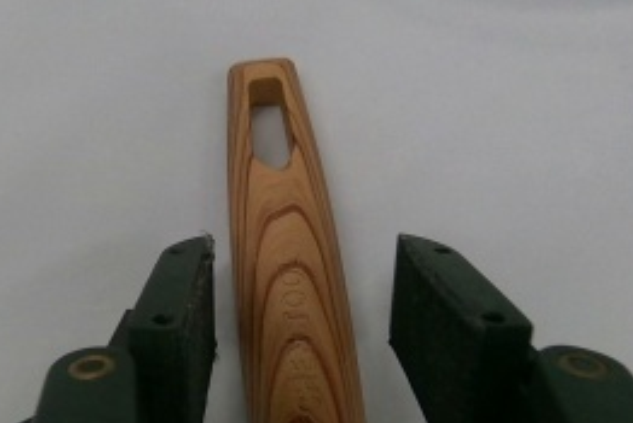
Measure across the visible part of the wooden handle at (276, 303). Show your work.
Physical span ≈ 2.1 cm
Edge pixels: (238, 308), (346, 295)
Span in the image = √((346 - 238)² + (308 - 295)²) = 109 px
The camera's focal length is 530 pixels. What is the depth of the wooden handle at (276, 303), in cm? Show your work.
Depth = focal length · physical span / span in the image = 530 · 2.1 / 109 = 10.2 cm
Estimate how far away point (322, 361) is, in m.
0.096
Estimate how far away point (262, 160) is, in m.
0.124
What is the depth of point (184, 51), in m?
0.132
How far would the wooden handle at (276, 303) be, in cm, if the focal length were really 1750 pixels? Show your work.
Depth = focal length · physical span / span in the image = 1750 · 2.1 / 109 = 33.7 cm
